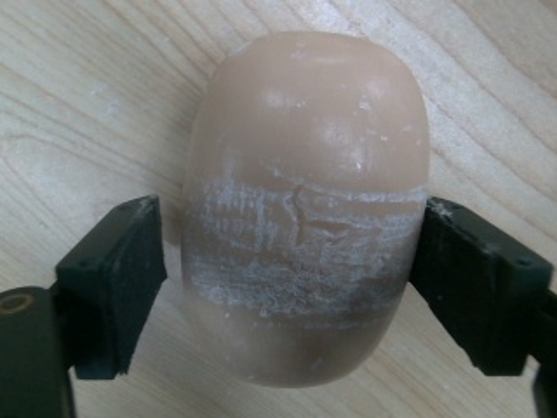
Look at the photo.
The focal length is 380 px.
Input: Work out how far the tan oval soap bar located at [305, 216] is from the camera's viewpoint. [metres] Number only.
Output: 0.071
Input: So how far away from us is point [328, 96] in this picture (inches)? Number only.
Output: 2.7
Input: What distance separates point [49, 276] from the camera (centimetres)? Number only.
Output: 11.2
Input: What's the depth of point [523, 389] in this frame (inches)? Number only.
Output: 5.3
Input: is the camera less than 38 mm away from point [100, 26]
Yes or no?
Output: No
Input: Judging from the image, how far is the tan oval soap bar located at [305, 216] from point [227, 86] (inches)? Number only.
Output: 1.1
